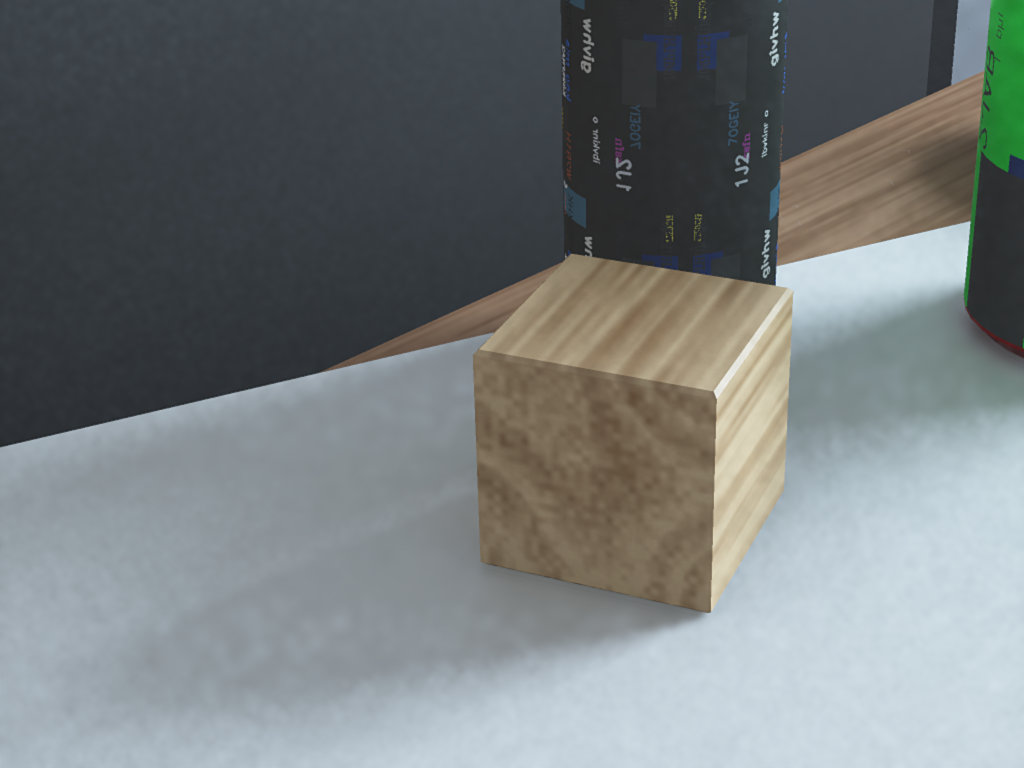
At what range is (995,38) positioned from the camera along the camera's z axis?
45.4 centimetres

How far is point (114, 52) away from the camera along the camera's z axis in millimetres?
808

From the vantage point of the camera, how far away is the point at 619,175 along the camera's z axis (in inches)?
17.64

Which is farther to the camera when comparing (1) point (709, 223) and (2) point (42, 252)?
(2) point (42, 252)

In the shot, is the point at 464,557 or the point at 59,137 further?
the point at 59,137

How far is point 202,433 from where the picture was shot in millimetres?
453

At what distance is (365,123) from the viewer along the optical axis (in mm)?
922

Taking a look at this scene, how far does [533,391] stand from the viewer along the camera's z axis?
1.237 feet

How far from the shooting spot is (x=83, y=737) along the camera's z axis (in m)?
0.355

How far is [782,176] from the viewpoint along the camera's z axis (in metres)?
0.583

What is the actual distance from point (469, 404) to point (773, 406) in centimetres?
8.7

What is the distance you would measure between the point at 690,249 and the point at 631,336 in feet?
0.249

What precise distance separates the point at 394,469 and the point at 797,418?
93mm

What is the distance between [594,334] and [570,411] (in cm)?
1.7

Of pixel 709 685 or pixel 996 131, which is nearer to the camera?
pixel 709 685

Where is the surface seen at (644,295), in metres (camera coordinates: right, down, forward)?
(0.027, -0.018, 0.398)

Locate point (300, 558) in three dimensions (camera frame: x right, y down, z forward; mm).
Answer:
(-43, 36, 406)
